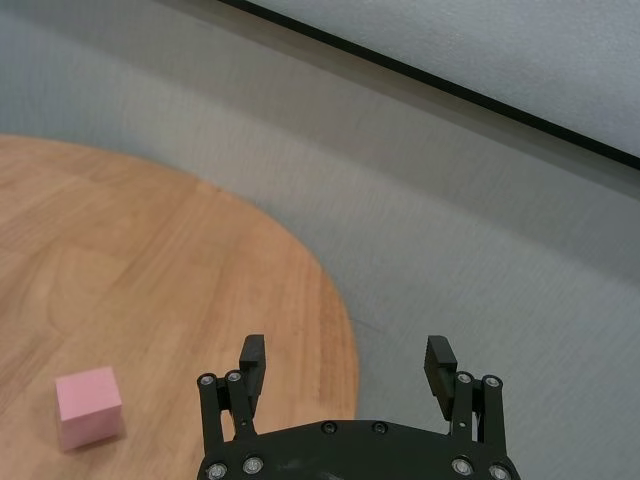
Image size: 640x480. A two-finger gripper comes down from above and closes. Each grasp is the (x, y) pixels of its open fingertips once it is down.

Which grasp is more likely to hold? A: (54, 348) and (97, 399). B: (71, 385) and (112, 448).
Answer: B

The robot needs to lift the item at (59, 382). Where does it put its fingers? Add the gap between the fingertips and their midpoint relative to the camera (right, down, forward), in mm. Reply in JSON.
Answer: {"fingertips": [[31, 432], [132, 403]], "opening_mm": 53, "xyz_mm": [-143, 106, 238]}

